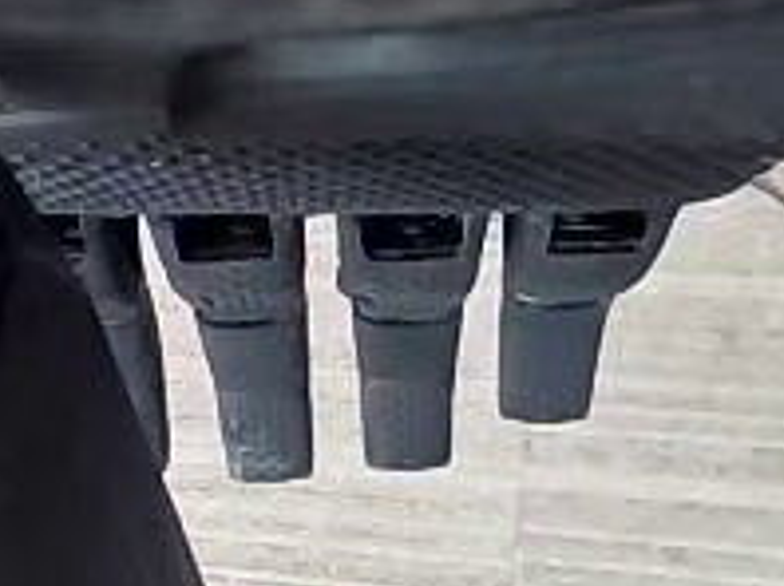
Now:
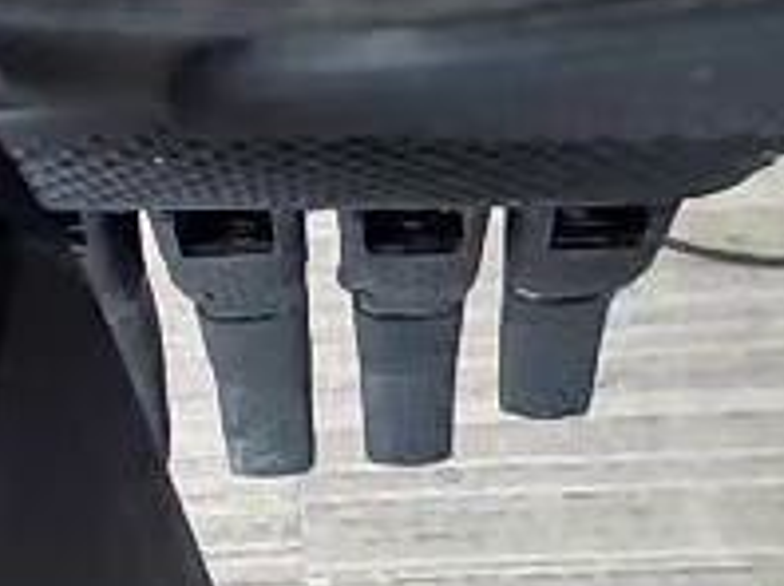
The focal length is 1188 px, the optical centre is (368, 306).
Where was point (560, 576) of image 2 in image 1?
out of view
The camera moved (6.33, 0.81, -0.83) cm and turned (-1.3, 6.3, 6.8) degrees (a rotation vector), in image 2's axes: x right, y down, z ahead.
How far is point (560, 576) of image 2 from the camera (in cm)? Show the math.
Match in image 1: out of view, so can't triangulate
Depth by eye ≈ 65.1 cm
